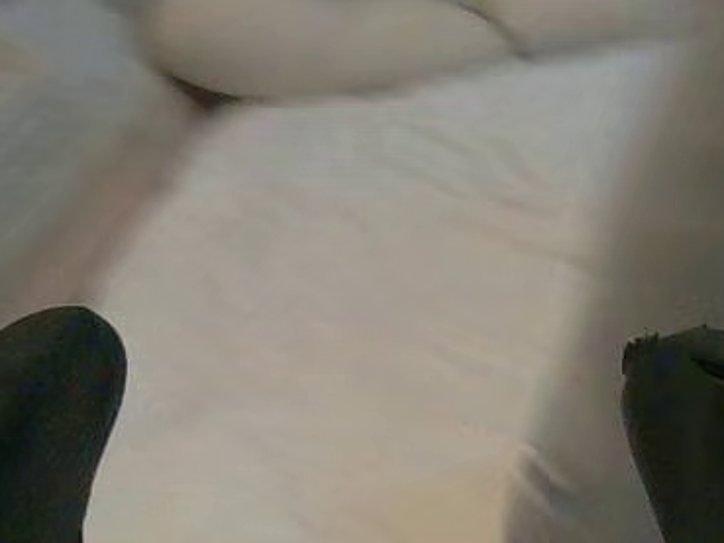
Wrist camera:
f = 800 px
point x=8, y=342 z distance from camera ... 3in
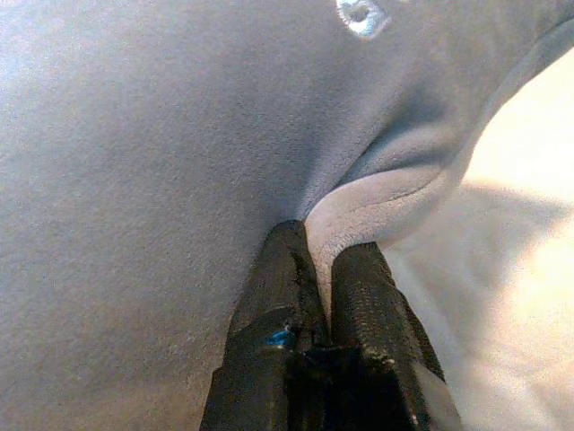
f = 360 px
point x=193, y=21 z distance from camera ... 3in
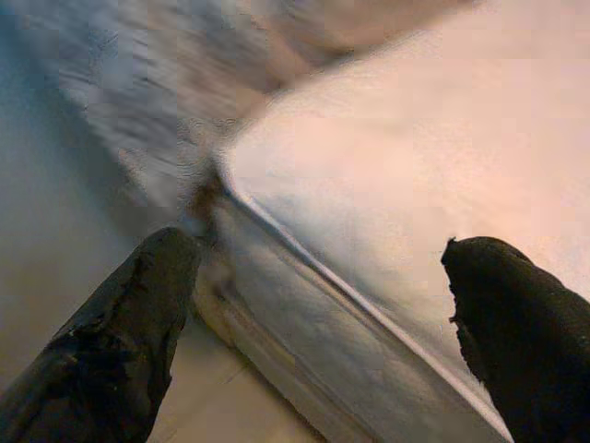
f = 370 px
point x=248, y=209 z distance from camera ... 15in
